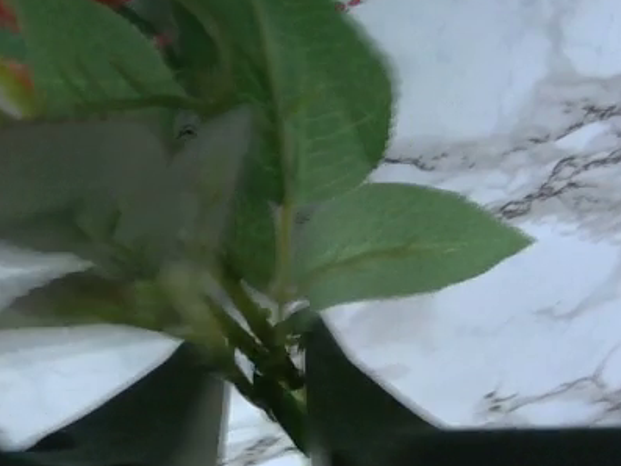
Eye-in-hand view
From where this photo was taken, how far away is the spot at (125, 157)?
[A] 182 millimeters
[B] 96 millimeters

[B] 96 millimeters

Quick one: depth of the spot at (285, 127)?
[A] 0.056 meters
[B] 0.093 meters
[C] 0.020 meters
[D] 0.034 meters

[B] 0.093 meters

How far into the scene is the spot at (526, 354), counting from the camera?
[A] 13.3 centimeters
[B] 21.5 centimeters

[B] 21.5 centimeters

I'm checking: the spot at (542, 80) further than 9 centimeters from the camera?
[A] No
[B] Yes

[B] Yes

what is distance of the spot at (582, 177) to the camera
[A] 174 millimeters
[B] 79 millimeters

[A] 174 millimeters

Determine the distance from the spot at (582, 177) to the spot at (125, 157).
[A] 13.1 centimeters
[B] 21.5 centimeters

[A] 13.1 centimeters

